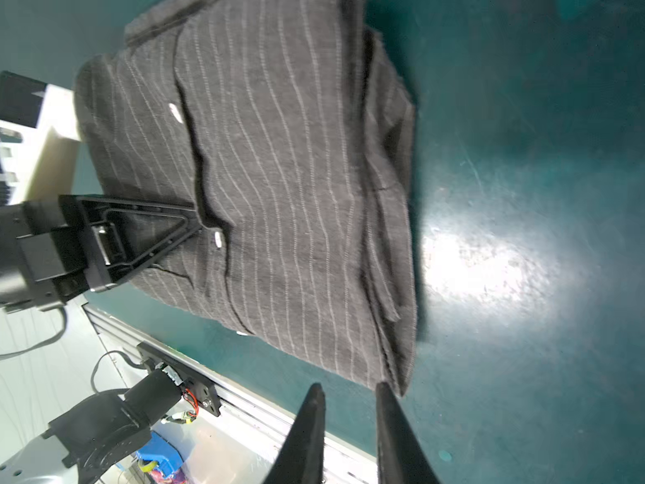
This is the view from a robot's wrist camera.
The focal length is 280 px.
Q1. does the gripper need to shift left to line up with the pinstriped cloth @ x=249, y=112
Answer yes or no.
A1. Yes

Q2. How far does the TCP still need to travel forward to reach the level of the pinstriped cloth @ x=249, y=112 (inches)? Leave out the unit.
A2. 3.8

